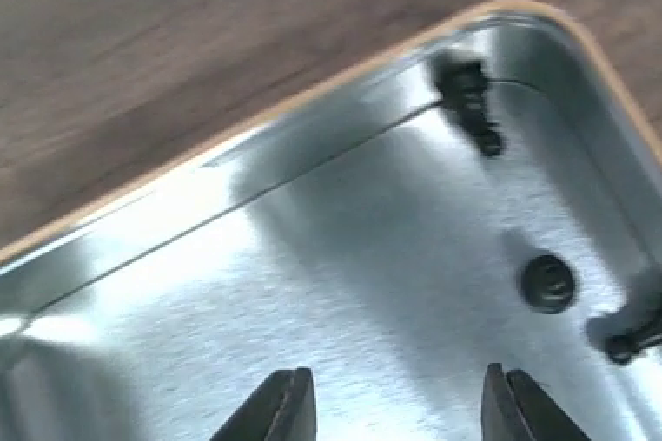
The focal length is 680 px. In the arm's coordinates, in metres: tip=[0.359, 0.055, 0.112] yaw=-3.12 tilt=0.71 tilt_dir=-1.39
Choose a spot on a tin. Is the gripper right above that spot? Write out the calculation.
Tin: pixel (77, 308)
Spot straight below the gripper: (442, 382)
Offset right in the image ≈ -0.112 m
Offset up in the image ≈ 0.020 m
Image right, in the arm's axes = (cos(yaw), sin(yaw)) = (cos(-3.12), sin(-3.12)) = (-1.000, -0.022)
Image up, in the arm's axes = (-sin(yaw), cos(yaw)) = (0.022, -1.000)
Move = offset right × image right + offset up × image up = -0.112 × (-1.000, -0.022) + 0.020 × (0.022, -1.000) = (0.112, -0.018) m
New position = tip + move = (0.359, 0.055) + (0.112, -0.018) = (0.471, 0.037) m
Distance to move = √(0.112² + (-0.018)²) = 0.113 m
Lined up (within 0.02 m)? 0.113 ≥ 0.02, so no
